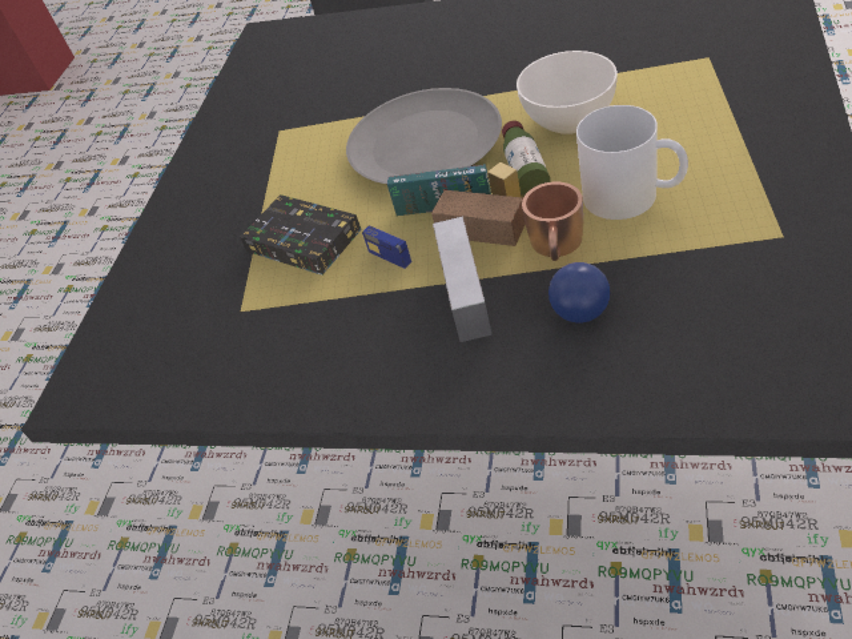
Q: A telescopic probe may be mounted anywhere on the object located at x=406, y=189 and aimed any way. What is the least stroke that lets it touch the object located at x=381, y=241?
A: 2.3 inches
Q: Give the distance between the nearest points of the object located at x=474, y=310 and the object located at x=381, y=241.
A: 1.5 inches
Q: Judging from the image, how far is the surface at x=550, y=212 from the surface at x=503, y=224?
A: 2.6 inches
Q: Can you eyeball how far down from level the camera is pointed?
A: 46°
